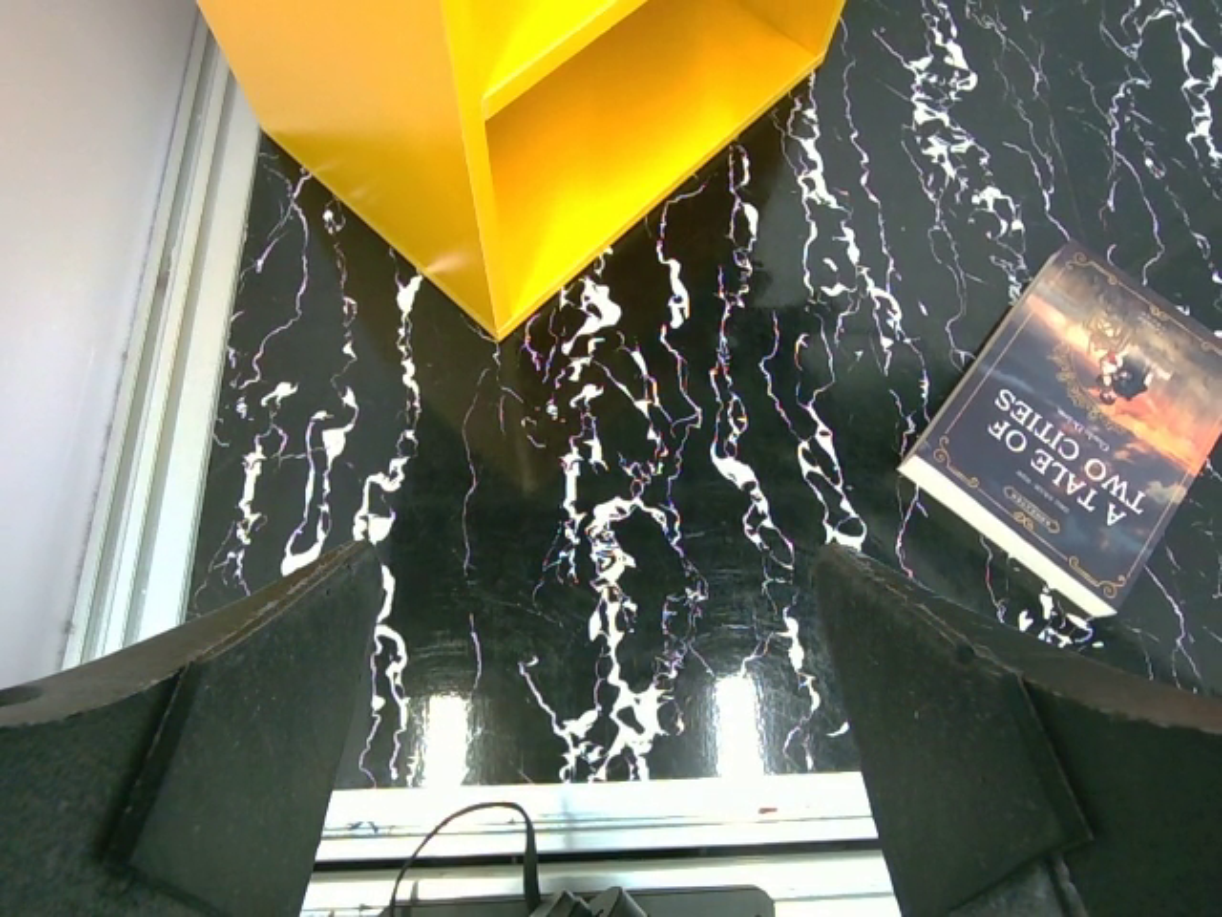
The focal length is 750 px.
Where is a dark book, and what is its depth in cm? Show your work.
Location: (1079, 430)
Edge pixels: (979, 351), (1182, 497)
Size in the image = sqrt((1182 - 979)**2 + (497 - 351)**2) = 250 px
Physical size ~ 14.9 cm
Depth = focal length * physical size / size in the image = 750 * 14.9 / 250 = 44.7 cm
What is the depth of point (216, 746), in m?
0.084
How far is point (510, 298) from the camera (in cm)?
47.6
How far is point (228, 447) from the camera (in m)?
0.446
